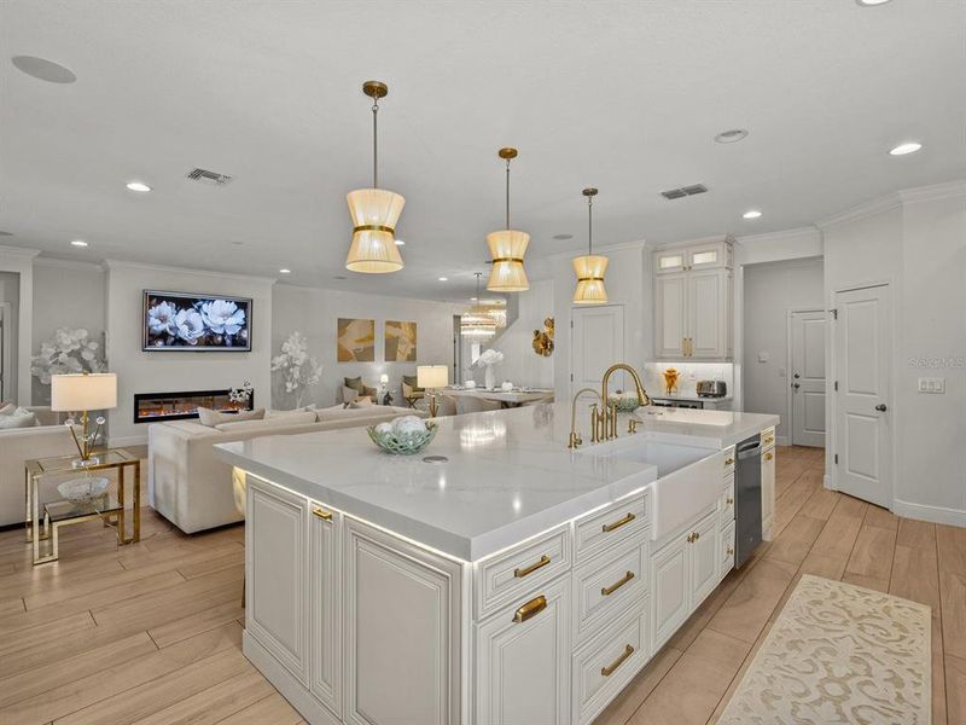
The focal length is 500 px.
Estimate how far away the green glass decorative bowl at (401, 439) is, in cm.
209.2
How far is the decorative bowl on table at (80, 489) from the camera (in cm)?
348.6
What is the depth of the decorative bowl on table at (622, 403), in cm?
339.6
